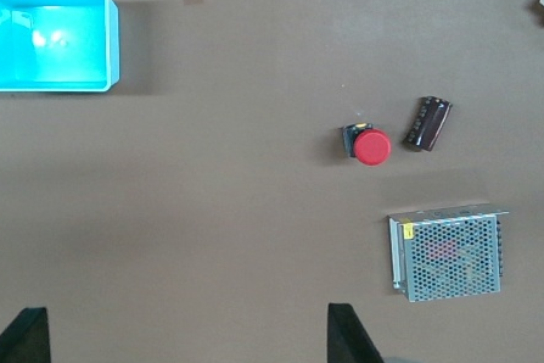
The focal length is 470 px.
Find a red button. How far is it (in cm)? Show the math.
Position in the image: (371, 144)
Opposite edges: (354, 147), (391, 147)
Size in pixels = 391 - 354 = 37 px
Physical size ≈ 3.9 cm
Depth = focal length × physical size / size in pixels = 470 × 3.9 / 37 = 49.5 cm
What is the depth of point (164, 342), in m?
0.61
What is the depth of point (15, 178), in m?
0.59
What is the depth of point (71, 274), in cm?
60.2
